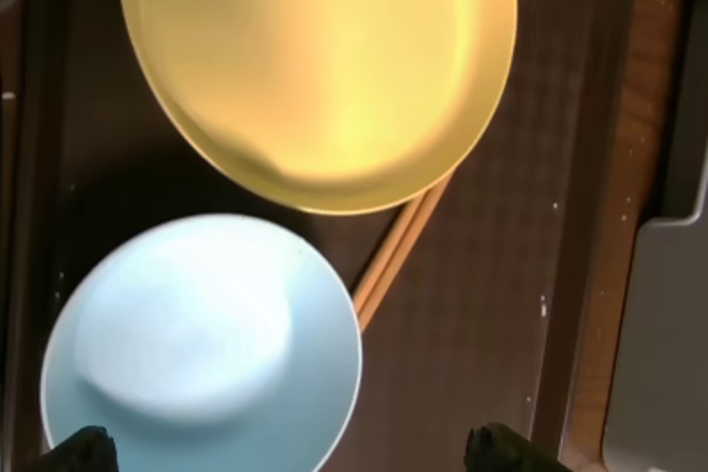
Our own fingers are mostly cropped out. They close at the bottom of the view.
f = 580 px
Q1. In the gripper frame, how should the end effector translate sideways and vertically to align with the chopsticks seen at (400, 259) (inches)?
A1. Right: 2.2 in and down: 2.3 in.

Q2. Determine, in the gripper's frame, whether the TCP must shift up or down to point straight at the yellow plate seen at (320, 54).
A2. Up.

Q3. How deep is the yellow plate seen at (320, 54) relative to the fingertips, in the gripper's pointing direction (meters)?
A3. 0.200 m.

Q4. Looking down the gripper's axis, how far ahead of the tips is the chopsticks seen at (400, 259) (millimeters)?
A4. 186 mm.

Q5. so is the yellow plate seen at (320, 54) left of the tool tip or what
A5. No.

